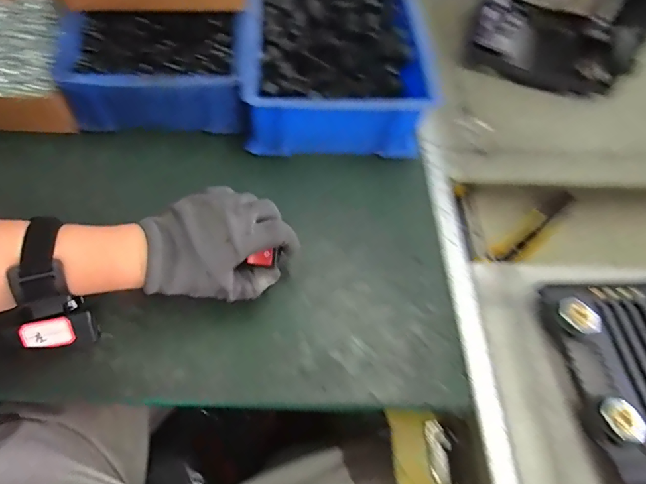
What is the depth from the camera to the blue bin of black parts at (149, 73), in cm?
49.1
